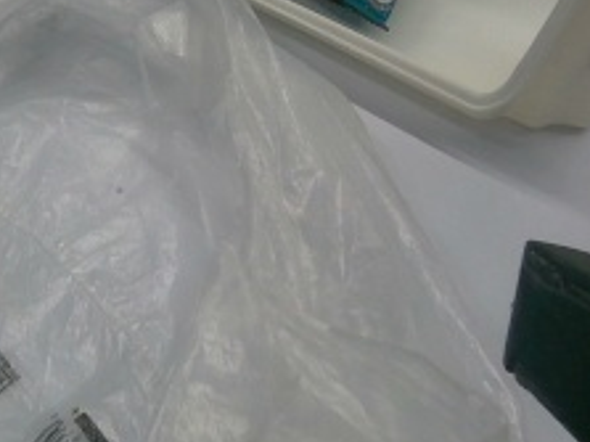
camera to pixel [273, 326] distance pls
Use m.
Answer:
0.194
Tell me the distance between pixel [252, 416] and the bag at pixel [170, 244]. Use m.
Answer:
0.073
Less than 0.34 metres from the camera: is that where the bag at pixel [170, 244] is?
Answer:
yes
So is pixel [583, 181] further from the camera than 0.2 metres, would you say?
Answer:
yes
